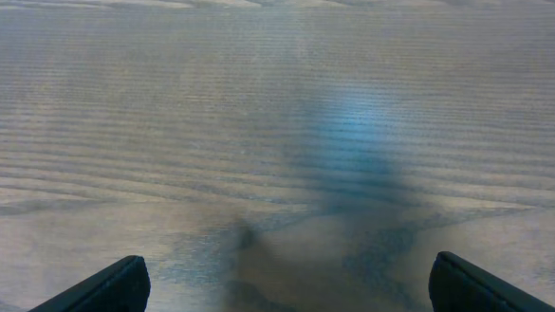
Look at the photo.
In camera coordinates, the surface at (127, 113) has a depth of 22.6 centimeters.
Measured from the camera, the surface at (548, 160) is 18.9 centimeters away.
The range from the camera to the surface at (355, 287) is 16.4 centimeters.
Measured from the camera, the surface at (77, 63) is 25.3 centimeters away.
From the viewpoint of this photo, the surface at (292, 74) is 23.4 centimeters away.
